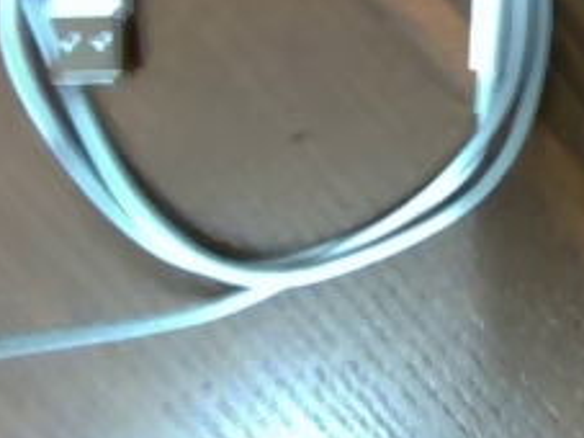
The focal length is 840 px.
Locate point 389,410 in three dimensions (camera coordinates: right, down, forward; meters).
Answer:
(0.020, 0.038, 0.167)

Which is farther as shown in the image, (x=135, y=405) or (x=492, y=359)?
(x=135, y=405)

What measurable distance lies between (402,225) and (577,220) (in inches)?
1.34

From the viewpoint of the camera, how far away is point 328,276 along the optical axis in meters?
0.168

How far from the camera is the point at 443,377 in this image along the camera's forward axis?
0.163 metres

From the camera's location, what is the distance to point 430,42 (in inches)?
6.28

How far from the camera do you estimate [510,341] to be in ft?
0.523

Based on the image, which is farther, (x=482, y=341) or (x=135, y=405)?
(x=135, y=405)

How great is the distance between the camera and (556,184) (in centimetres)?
15.5

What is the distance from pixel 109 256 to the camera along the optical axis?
0.180 m

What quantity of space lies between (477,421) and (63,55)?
0.351 feet

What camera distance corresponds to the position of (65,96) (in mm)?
179

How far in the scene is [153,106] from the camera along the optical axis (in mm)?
175

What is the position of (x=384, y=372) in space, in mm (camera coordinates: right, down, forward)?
(19, 31, 167)

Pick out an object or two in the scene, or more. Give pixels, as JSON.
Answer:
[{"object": "white cable", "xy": [279, 274]}]

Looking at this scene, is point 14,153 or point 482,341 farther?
point 14,153

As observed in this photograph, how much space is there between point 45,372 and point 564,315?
0.349 feet
